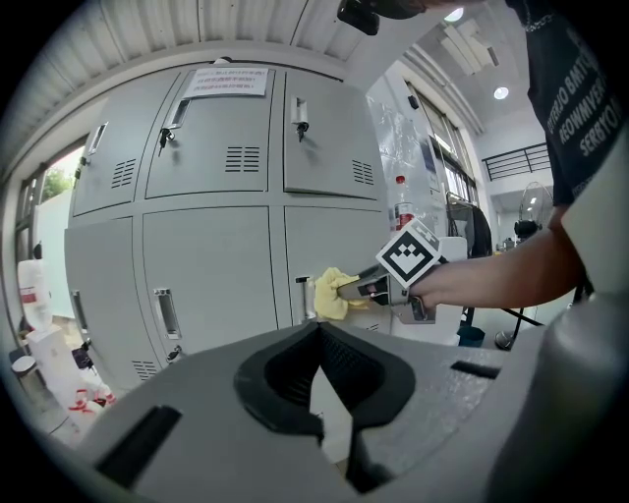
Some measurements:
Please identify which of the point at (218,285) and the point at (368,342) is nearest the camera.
The point at (368,342).
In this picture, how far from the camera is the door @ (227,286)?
About 254 mm.
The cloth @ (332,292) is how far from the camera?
About 294 mm.
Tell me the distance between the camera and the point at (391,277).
About 202 mm.
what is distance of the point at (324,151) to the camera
About 314 mm.
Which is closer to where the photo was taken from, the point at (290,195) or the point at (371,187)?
The point at (290,195).
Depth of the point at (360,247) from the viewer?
About 356 mm.
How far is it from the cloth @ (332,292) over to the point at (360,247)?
About 135 mm.
